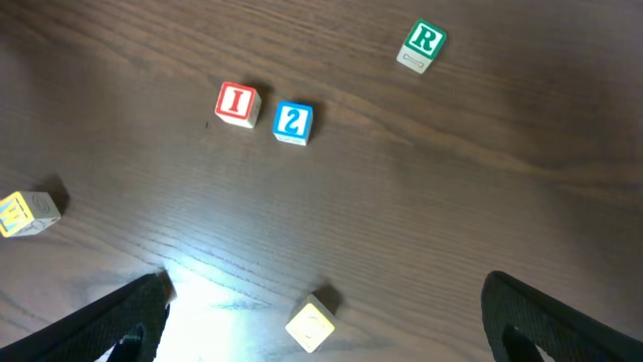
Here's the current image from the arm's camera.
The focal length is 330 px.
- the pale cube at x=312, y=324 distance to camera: 27 centimeters
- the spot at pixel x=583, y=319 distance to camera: 7 centimeters
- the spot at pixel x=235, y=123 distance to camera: 30 centimeters
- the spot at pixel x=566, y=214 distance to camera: 30 centimeters
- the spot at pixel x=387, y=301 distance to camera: 30 centimeters
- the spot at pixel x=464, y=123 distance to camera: 31 centimeters
